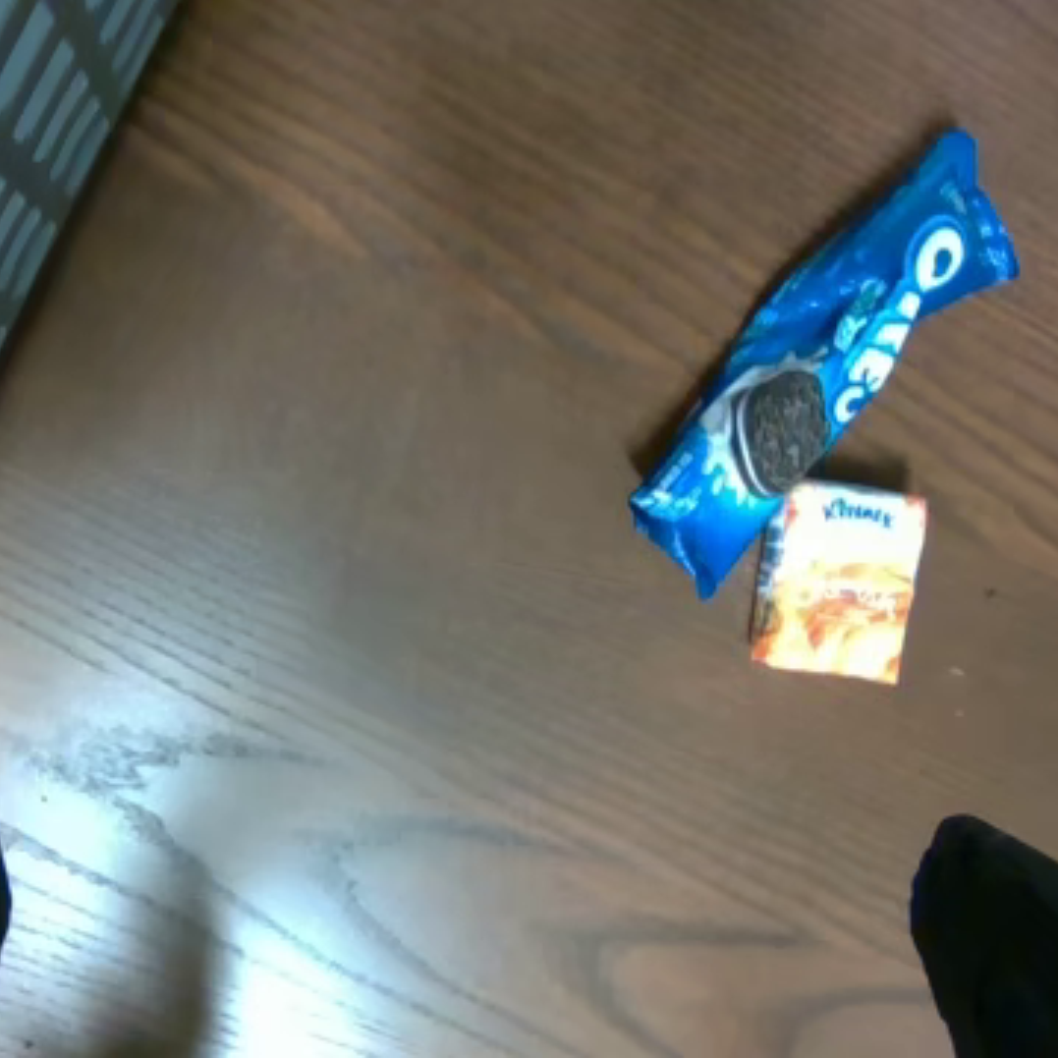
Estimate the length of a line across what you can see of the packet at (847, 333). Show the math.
True span ≈ 17.7 cm
Opposite edges: (651, 539), (981, 194)
Span in the image = √((981 − 651)² + (539 − 194)²) = 477 px
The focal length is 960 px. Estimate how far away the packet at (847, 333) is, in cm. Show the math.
Depth = focal length × true span / span in the image = 960 × 17.7 / 477 = 35.6 cm
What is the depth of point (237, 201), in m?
0.349
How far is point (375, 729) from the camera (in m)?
0.374
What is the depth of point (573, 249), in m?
0.366
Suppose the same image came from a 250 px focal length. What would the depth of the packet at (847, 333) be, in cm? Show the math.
Depth = focal length × true span / span in the image = 250 × 17.7 / 477 = 9.3 cm
